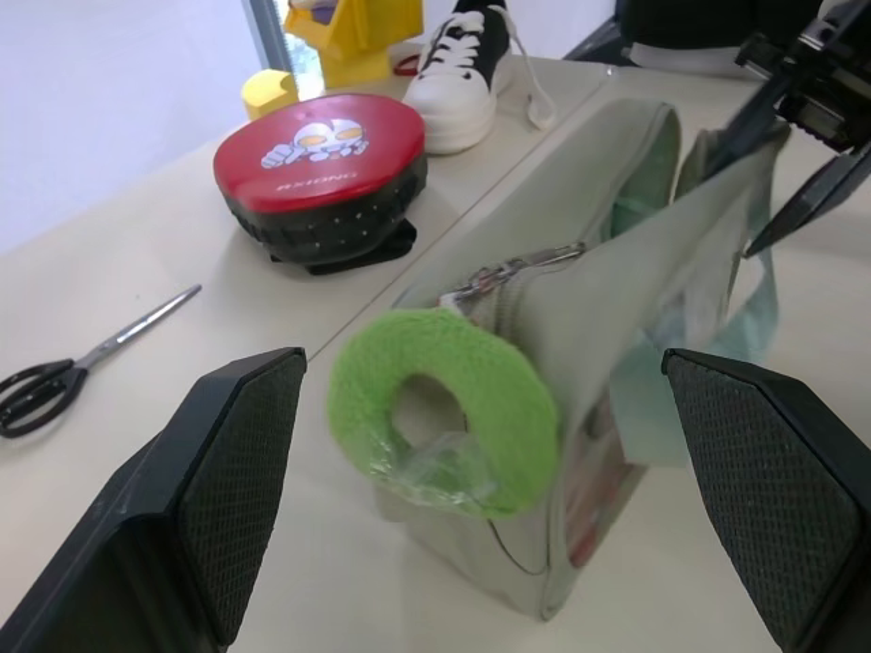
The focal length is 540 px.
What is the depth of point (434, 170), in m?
0.542
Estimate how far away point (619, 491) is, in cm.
27.5
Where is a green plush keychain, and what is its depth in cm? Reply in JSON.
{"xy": [497, 476], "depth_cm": 14.9}
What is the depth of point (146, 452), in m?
0.065
